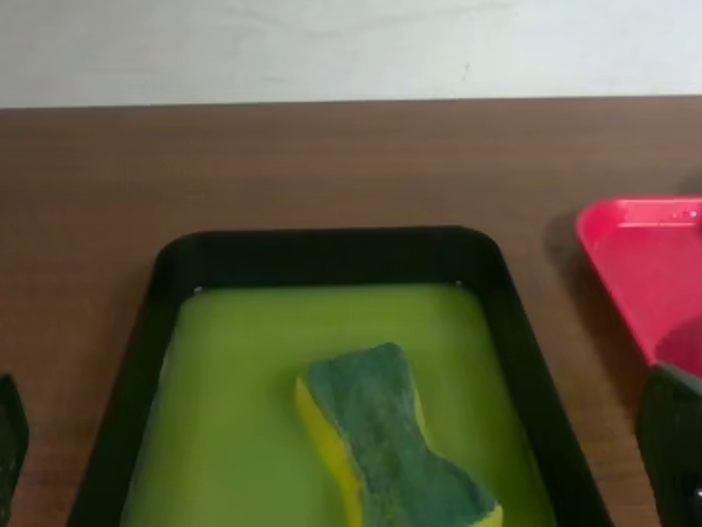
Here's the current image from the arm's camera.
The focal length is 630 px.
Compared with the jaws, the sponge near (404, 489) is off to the right.
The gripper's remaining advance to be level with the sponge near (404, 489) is 0.090 meters.
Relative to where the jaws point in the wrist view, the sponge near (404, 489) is 0.136 meters down.
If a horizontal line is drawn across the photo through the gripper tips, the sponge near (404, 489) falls below it.
